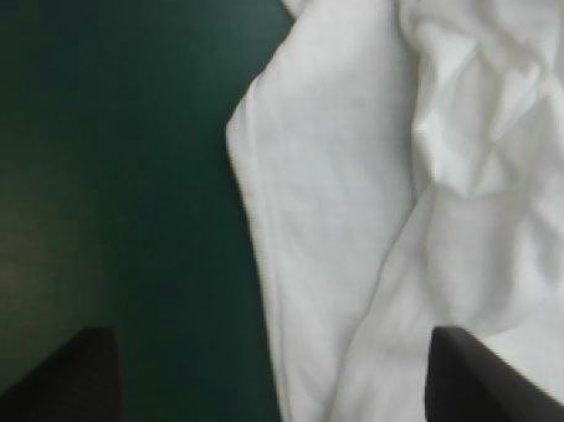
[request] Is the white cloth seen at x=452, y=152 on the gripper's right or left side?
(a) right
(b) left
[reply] a
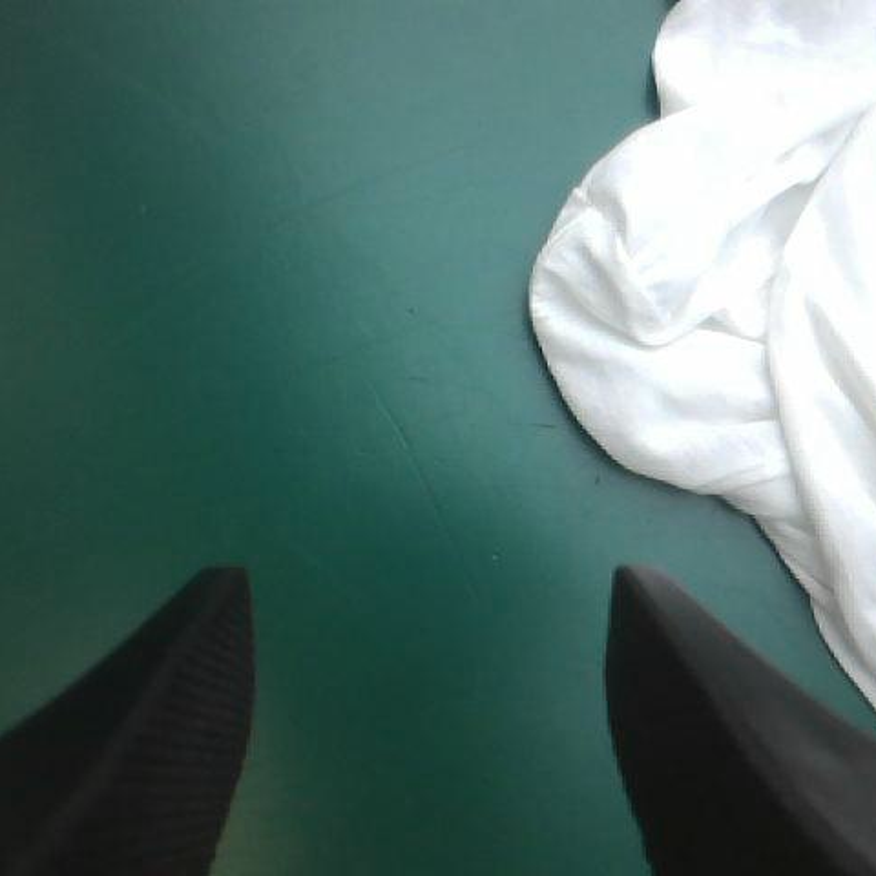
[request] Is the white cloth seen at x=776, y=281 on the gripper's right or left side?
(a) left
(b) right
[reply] b
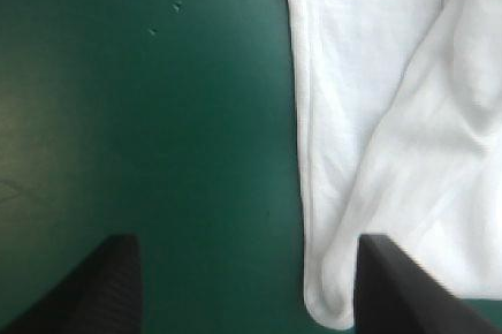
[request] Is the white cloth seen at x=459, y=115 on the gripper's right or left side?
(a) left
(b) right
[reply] b
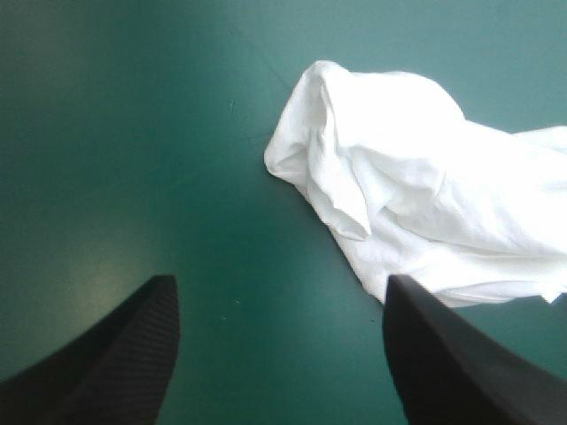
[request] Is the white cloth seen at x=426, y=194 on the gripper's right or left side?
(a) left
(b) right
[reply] b
